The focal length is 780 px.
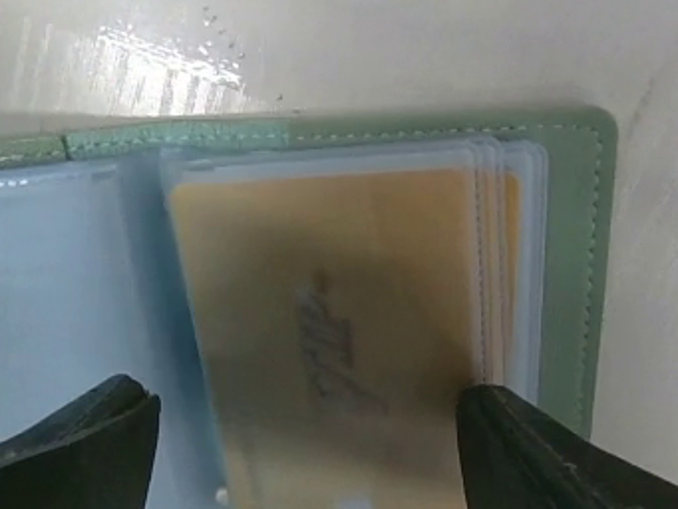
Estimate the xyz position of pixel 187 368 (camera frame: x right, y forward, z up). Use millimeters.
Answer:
(-31, 160, -24)

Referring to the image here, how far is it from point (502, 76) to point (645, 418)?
78mm

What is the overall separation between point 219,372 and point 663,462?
0.317 feet

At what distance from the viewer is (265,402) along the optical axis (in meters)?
0.15

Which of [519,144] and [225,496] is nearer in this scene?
[519,144]

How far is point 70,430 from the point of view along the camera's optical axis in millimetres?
109

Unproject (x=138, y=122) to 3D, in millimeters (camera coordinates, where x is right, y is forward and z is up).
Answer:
(-39, 151, 25)

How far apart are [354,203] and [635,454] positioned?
0.279 ft

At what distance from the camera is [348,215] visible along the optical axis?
13.8cm

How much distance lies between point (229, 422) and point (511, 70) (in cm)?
8.7

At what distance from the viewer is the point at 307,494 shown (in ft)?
0.54

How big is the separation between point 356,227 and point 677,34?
0.06 m

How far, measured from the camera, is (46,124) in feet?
0.50

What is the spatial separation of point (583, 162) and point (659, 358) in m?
0.04

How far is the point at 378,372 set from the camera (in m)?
0.15

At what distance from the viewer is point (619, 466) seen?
98 mm

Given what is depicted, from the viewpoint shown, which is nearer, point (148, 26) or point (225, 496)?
point (148, 26)

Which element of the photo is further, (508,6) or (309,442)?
(309,442)

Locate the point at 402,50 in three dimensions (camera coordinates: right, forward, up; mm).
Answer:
(11, 140, 36)

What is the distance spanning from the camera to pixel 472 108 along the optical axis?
5.62 inches

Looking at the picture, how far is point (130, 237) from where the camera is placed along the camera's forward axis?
0.15m
